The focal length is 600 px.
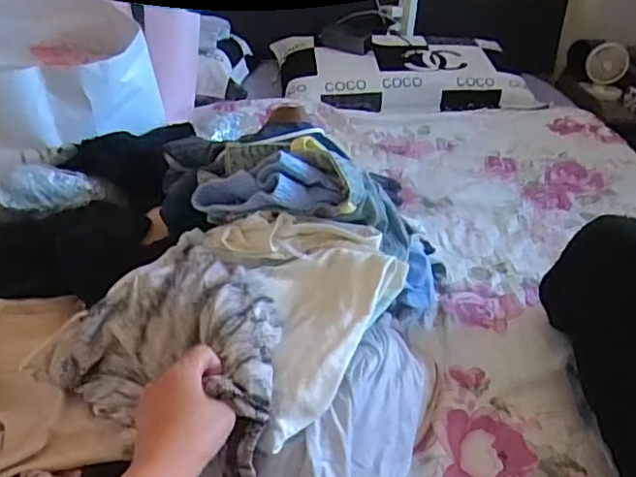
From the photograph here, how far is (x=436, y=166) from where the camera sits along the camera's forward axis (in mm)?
1172

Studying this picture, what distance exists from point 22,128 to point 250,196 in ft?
1.540

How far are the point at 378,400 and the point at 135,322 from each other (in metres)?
0.244

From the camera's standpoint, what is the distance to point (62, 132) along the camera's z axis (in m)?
0.937

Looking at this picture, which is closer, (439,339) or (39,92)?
(439,339)

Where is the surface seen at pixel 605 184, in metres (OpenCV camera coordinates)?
(0.553, -0.104, 1.139)

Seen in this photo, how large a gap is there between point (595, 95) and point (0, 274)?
1.602 meters

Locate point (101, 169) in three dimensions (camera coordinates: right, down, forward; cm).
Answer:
(-31.7, -10.2, 90.3)

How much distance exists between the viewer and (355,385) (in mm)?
565

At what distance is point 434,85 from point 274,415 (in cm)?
107.7

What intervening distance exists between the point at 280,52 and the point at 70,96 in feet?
2.514

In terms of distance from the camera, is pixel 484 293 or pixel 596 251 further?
pixel 484 293

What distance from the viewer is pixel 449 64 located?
1.459m

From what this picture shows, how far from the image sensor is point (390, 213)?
0.724 metres

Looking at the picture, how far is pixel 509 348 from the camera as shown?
74.4 centimetres

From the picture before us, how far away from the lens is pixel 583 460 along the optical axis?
24.20 inches

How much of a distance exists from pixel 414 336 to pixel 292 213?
0.759ft

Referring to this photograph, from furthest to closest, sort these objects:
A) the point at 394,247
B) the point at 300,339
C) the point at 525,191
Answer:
1. the point at 525,191
2. the point at 394,247
3. the point at 300,339

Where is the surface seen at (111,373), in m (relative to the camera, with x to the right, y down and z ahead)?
(-0.197, 0.130, 0.590)

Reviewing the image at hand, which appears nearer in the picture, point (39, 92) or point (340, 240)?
point (340, 240)

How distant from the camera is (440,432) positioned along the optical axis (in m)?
0.624

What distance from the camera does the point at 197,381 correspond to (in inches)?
18.50

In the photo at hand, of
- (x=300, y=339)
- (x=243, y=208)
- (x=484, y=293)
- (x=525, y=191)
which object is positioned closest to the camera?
(x=300, y=339)
